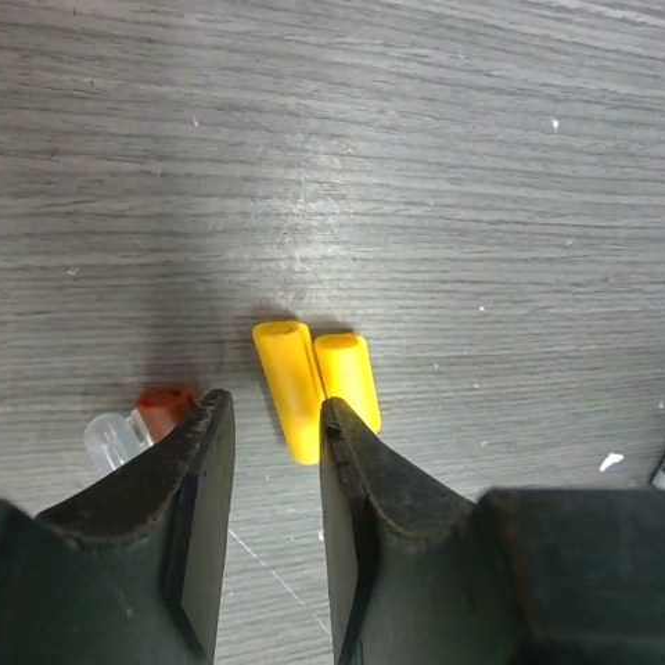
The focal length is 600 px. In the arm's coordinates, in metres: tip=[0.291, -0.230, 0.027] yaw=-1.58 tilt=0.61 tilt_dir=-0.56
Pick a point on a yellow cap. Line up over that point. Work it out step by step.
Yellow cap: at (281, 338)
Where the gripper would land: (265, 397)
Error right in the image ≈ 0.003 m
Error up in the image ≈ 0.018 m
Image right, in the arm's axes = (cos(yaw), sin(yaw)) = (cos(-1.58), sin(-1.58)) = (-0.009, -1.000)
Image up, in the arm's axes = (-sin(yaw), cos(yaw)) = (1.000, -0.009)
Move = error right × image right + error up × image up = 0.003 × (-0.009, -1.000) + 0.018 × (1.000, -0.009) = (0.018, -0.003) m
Goal = tip + move = (0.291, -0.230) + (0.018, -0.003) = (0.309, -0.233) m
Length of the move = √(0.018² + (-0.003)²) = 0.018 m
Lined up already (within 0.02 m)? 0.018 < 0.02, so yes
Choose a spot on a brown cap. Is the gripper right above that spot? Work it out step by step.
Brown cap: at (168, 402)
Where the gripper would land: (265, 397)
Error right in the image ≈ -0.025 m
Error up in the image ≈ 0.004 m
Image right, in the arm's axes = (cos(yaw), sin(yaw)) = (cos(-1.58), sin(-1.58)) = (-0.009, -1.000)
Image up, in the arm's axes = (-sin(yaw), cos(yaw)) = (1.000, -0.009)
Move = error right × image right + error up × image up = -0.025 × (-0.009, -1.000) + 0.004 × (1.000, -0.009) = (0.004, 0.025) m
Goal = tip + move = (0.291, -0.230) + (0.004, 0.025) = (0.295, -0.205) m
Length of the move = √(0.004² + 0.025²) = 0.025 m
Lined up (within 0.02 m)? 0.025 ≥ 0.02, so no
